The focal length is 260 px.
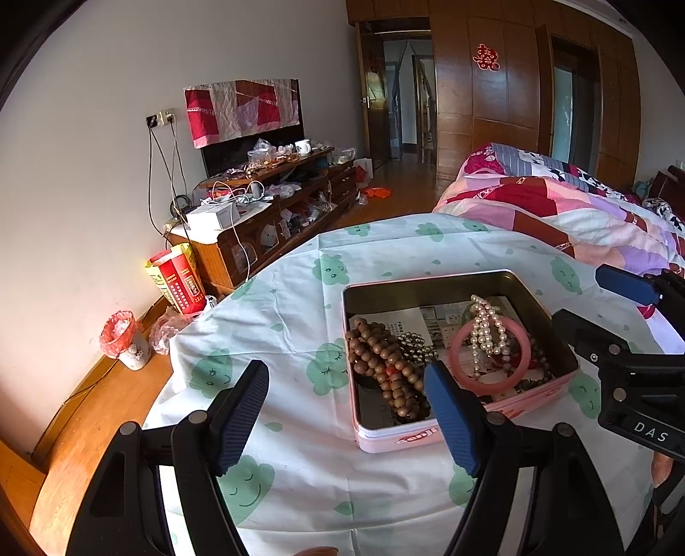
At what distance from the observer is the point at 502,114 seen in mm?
1915

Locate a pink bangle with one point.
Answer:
(464, 380)

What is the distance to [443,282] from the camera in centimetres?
26.1

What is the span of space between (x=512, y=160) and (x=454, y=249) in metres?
1.094

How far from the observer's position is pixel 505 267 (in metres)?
0.327

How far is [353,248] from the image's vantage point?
380mm

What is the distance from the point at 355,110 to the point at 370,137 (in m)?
0.442

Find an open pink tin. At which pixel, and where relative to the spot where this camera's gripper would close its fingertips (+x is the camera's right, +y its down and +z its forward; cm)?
[428, 282], offset (8.5, -4.8, 12.8)

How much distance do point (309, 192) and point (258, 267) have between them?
0.610 metres

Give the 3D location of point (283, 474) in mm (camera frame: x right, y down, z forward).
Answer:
(-44, 128, 152)

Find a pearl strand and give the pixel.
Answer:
[486, 324]

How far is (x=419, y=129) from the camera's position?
3.858m

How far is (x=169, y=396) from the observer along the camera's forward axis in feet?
0.657

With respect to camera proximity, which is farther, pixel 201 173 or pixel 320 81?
pixel 320 81

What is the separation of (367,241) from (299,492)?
33.4cm

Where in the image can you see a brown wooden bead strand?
(385,367)

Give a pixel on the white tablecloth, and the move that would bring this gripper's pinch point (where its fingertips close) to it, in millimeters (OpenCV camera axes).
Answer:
(299,308), offset (-51, -19, 164)

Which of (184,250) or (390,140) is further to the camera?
(390,140)

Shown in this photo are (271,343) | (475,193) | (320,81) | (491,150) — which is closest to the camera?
(271,343)

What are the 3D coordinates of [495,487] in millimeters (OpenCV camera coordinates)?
(37, 47, 43)

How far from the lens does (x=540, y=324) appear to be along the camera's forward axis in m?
0.210

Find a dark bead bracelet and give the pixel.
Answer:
(534, 367)

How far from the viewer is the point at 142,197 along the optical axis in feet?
3.091
